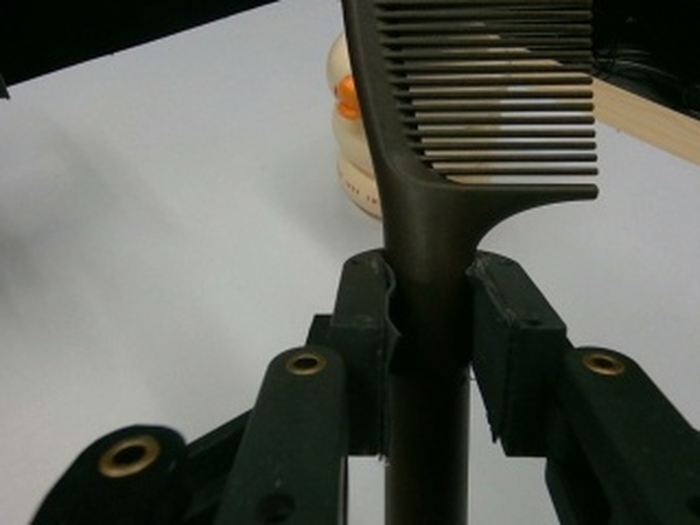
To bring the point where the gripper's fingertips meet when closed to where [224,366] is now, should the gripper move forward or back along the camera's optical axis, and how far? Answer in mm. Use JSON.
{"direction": "forward", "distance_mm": 133}

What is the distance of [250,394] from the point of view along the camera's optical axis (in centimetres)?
23.2

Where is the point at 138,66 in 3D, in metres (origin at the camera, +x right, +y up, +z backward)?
(-0.199, 0.186, -0.466)

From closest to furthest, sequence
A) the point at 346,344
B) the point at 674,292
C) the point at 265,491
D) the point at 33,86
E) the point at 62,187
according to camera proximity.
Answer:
the point at 265,491 → the point at 346,344 → the point at 674,292 → the point at 62,187 → the point at 33,86

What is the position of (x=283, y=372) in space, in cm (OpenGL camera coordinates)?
(-1.0, -1.6, -7.0)

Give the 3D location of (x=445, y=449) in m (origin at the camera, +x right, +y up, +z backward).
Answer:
(0.020, -0.039, -0.098)

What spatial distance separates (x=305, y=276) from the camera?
0.28 m

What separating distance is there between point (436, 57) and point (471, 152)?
2.0 centimetres

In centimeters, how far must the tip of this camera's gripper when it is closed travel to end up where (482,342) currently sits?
2.6

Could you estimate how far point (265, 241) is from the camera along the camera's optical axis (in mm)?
300

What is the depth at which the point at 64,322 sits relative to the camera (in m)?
0.27

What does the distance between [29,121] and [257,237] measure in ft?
0.83

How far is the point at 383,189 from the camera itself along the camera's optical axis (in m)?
0.10

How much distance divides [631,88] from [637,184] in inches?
60.64

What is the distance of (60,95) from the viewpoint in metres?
0.44

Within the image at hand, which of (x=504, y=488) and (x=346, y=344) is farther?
(x=504, y=488)

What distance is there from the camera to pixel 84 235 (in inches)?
12.45

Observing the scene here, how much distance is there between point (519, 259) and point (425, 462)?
0.20 m

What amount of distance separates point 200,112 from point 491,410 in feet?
1.27

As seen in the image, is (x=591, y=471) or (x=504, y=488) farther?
(x=504, y=488)

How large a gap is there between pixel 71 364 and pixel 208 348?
0.228 feet

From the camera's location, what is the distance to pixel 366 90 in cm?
9.8

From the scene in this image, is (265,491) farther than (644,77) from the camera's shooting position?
No

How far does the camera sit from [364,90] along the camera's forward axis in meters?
0.10

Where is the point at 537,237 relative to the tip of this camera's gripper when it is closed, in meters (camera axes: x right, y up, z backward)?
(0.097, 0.022, -0.172)

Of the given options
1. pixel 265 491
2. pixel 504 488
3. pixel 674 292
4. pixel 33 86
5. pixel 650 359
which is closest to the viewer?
pixel 265 491

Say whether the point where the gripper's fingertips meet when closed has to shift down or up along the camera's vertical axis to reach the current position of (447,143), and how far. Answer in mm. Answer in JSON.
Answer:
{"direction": "up", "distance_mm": 31}
